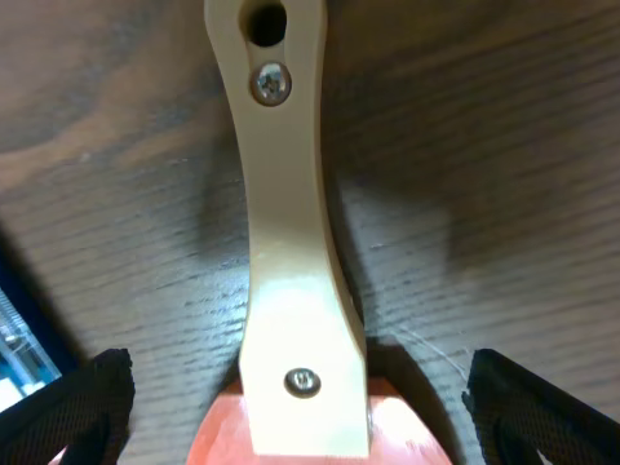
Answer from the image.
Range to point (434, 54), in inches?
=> Approx. 3.9 inches.
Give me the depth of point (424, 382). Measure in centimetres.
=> Approx. 12.4 centimetres.
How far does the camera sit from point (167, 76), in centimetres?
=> Approx. 10.6 centimetres.
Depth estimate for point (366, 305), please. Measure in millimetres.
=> Approx. 119 millimetres.
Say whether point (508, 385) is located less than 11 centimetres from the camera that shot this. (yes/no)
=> Yes.
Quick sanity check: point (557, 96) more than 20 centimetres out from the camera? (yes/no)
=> No.
